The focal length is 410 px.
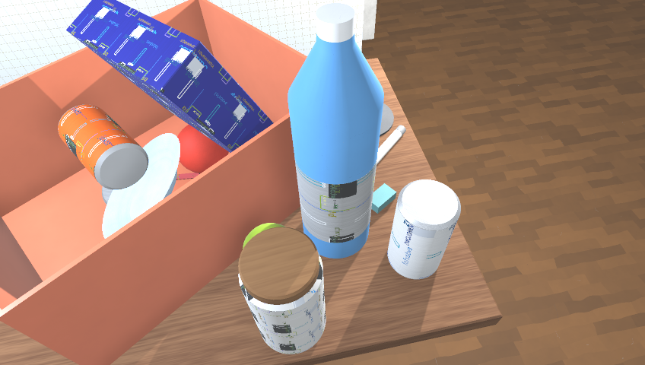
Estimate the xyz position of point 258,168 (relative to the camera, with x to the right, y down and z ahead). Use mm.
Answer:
(-71, -16, 461)

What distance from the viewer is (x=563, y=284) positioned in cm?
139.3

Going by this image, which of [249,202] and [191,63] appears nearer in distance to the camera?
[191,63]

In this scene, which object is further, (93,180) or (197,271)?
(93,180)

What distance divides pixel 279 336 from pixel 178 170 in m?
0.330

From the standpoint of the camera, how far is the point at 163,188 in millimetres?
495

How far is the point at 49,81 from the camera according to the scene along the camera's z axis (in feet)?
1.742

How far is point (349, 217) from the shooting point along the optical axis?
459 millimetres

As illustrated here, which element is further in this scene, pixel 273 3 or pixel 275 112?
pixel 273 3

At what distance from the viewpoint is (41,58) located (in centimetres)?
81.6

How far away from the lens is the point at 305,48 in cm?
91.8

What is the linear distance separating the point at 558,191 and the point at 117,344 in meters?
1.670

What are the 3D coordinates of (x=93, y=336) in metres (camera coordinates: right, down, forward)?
(-0.228, 0.154, 0.410)

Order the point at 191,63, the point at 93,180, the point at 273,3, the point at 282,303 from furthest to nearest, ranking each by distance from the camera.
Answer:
the point at 273,3 > the point at 93,180 > the point at 191,63 > the point at 282,303

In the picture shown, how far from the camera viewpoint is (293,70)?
21.68 inches

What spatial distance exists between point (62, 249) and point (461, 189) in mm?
1431

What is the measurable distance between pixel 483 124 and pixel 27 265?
1.802 meters

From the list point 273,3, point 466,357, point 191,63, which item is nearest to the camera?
point 191,63

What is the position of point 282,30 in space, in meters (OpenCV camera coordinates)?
(-0.085, -0.323, 0.874)

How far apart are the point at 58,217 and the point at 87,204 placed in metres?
0.040

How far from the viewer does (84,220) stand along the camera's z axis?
574 millimetres

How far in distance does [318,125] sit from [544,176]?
1.620 m

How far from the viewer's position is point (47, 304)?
0.345 meters
